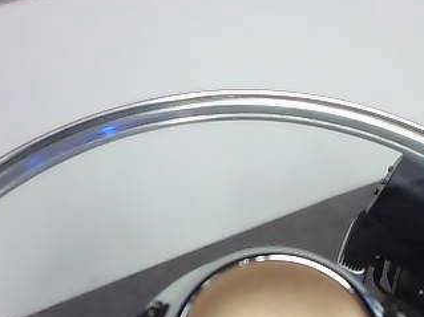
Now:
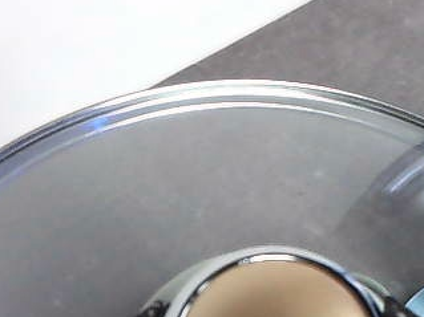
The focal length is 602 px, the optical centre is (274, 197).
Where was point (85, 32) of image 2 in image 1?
[264, 153]
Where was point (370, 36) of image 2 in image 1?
out of view
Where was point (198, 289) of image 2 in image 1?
moved
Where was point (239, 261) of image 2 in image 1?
moved
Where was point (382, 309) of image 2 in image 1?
on the gripper
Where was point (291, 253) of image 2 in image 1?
moved
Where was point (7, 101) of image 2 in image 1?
[204, 195]
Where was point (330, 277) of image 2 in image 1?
moved
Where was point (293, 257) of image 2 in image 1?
moved
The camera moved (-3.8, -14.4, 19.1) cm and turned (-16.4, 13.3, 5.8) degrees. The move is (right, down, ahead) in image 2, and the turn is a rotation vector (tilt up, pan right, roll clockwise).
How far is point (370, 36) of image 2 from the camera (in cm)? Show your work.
In image 1: out of view, so can't triangulate
Depth ~ 92.4 cm
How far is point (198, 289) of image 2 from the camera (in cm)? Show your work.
In image 1: it moved, so can't triangulate
Depth ~ 10.9 cm
